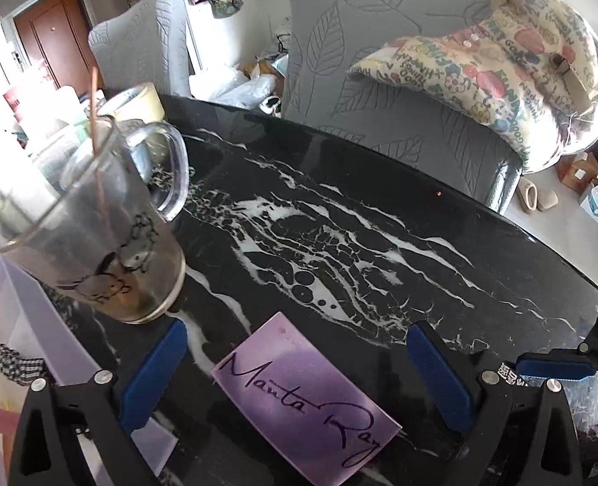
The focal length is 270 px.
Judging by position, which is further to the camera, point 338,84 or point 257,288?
point 338,84

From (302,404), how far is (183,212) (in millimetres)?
167

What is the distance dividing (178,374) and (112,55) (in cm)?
74.8

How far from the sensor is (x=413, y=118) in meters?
0.313

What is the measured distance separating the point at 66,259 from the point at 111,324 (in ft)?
0.328

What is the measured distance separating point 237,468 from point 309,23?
511 mm

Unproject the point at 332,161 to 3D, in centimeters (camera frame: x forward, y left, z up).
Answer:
(22.0, -2.9, 7.0)

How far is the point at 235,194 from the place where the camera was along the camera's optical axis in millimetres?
206

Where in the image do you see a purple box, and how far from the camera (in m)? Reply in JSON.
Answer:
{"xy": [303, 401], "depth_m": 0.110}

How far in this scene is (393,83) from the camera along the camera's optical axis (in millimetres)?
246

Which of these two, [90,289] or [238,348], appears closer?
[90,289]

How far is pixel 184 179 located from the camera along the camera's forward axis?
0.533ft

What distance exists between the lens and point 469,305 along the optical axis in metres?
0.142

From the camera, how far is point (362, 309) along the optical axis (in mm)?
149

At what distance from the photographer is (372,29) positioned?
0.280 metres

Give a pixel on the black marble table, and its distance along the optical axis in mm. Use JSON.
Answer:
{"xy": [338, 231], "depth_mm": 180}

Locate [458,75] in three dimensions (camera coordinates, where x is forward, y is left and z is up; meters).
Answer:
(0.195, -0.163, 0.170)

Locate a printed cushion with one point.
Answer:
(512,66)

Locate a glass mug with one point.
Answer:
(91, 227)

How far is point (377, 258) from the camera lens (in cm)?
16.7

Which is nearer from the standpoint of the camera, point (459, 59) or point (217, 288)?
point (217, 288)
